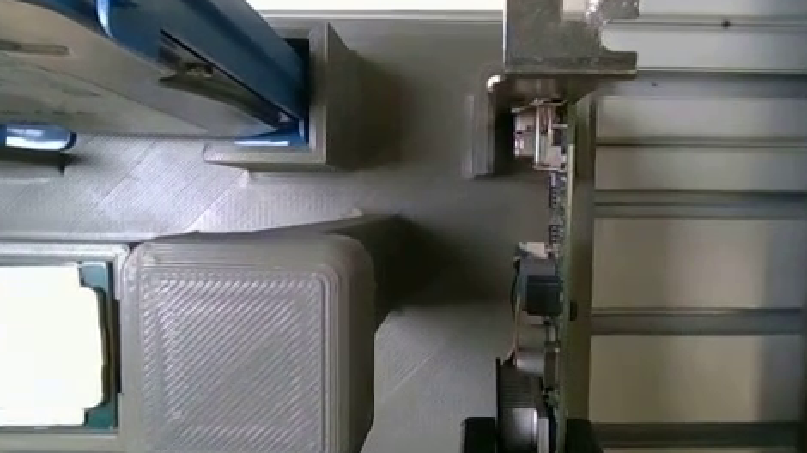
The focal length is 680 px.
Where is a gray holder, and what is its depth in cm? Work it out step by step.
Position in the image: (234, 354)
Edge pixels: (124, 350), (373, 355)
Size in pixels = sqrt((373 - 124)^2 + (355 - 350)^2) = 249 px
True size ≈ 2.9 cm
Depth = focal length * true size / size in pixels = 680 * 2.9 / 249 = 7.9 cm
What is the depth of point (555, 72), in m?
0.097
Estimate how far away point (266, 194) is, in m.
0.216
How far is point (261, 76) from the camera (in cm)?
14.5
